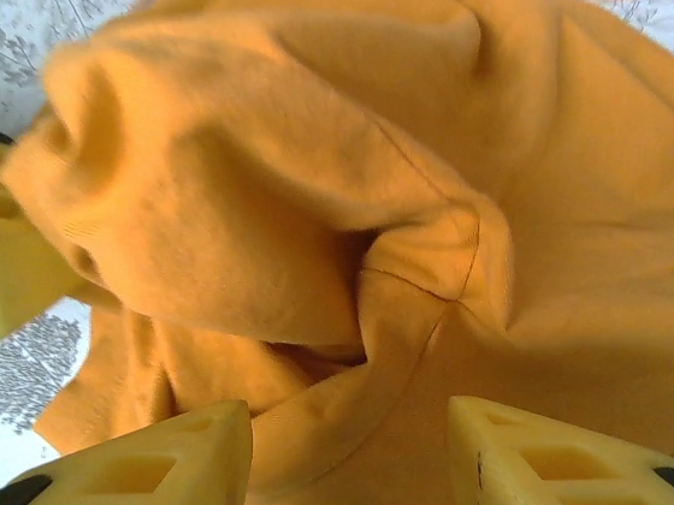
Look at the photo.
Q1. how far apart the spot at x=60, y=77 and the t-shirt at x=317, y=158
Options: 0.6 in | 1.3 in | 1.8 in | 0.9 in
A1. 1.8 in

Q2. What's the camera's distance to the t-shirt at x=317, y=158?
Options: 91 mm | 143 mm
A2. 91 mm

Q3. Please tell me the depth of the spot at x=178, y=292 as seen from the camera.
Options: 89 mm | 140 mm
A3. 89 mm

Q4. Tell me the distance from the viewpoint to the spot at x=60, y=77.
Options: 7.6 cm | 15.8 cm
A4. 7.6 cm

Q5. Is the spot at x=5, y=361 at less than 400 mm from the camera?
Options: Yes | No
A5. Yes

